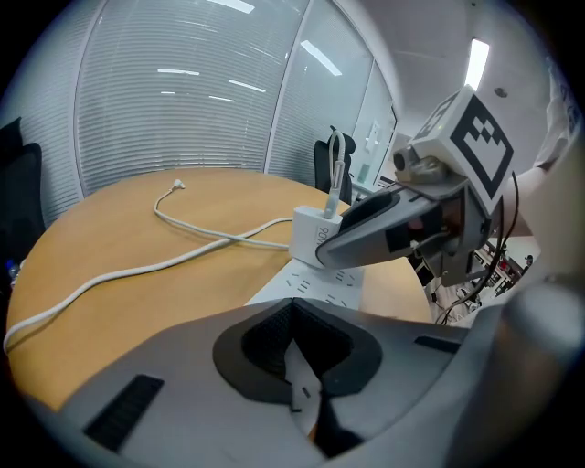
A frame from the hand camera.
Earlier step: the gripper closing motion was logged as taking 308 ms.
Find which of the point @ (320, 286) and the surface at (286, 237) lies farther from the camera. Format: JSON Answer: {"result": "surface at (286, 237)"}
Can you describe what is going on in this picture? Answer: A gripper with a black-and-white marker on it is holding a white charger over a white power strip on a round wooden-coloured table. A white cable lies across the table, and the jaws of another gripper are in the foreground. Behind the table are glass partitions with blinds and some dark chairs.
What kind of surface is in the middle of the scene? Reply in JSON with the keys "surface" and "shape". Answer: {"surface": "wooden-coloured table", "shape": "round"}
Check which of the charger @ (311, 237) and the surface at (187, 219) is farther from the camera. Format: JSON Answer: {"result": "surface at (187, 219)"}
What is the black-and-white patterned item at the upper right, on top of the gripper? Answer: It is a square marker with a blocky black-and-white pattern.
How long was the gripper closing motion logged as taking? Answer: 308 ms
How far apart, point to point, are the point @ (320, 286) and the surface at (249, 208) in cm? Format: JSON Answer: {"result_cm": 22.9}
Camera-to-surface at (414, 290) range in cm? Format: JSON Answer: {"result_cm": 18.4}
